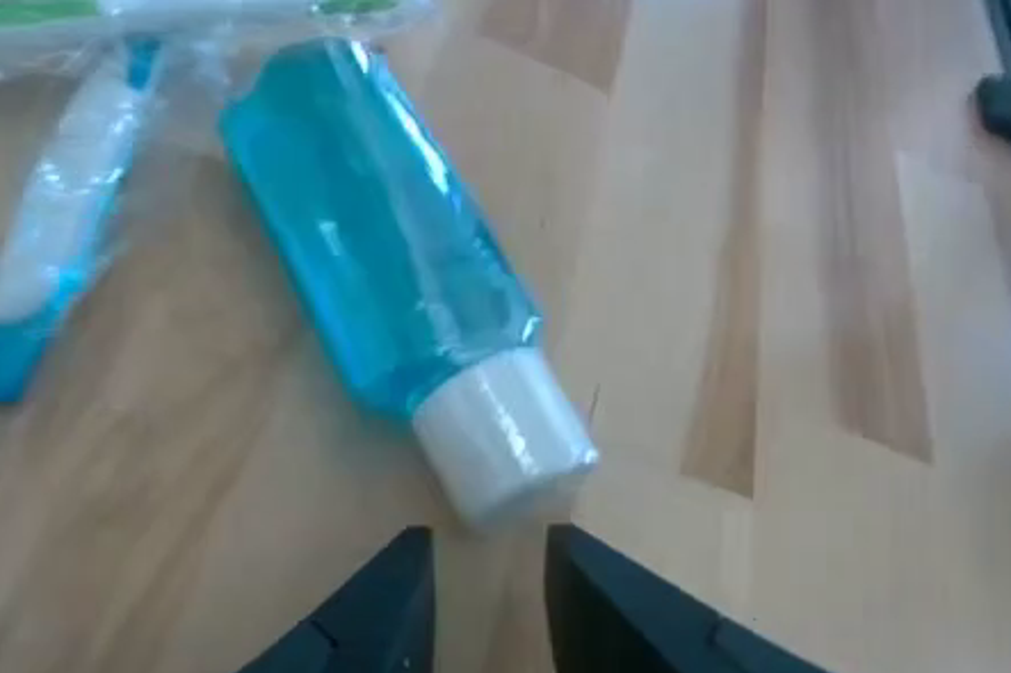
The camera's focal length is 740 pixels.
**the bottle at [416, 299] how wide
No need to be exact.**
3 centimetres

**Width of the white cap at [498, 423] please. No need to be exact.**
2 centimetres

**How long would the bottle at [416, 299] be if I held it up to a ruler? No need to be exact.**
9 centimetres

**I want to know how far the white cap at [498, 423] is from the camera. No need to be exact.**
11 centimetres

**Tell me the distance from the viewpoint to the bottle at [416, 299]. No need to be exact.**
11 centimetres

